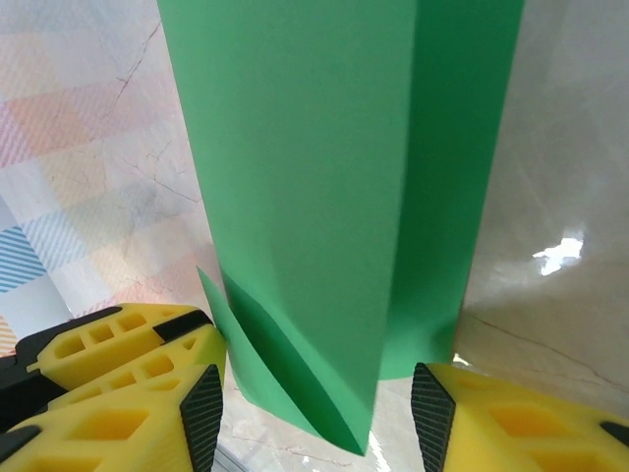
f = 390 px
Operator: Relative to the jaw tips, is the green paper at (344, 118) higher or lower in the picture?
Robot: The green paper at (344, 118) is higher in the picture.
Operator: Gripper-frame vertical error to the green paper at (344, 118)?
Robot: You'd move 0.060 metres up.
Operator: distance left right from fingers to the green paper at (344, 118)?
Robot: Roughly 0.005 metres right.
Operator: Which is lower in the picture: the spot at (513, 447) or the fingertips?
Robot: In the picture, the spot at (513, 447) appears lower than the fingertips.
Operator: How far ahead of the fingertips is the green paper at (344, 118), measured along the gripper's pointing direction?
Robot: Still 0.013 metres.
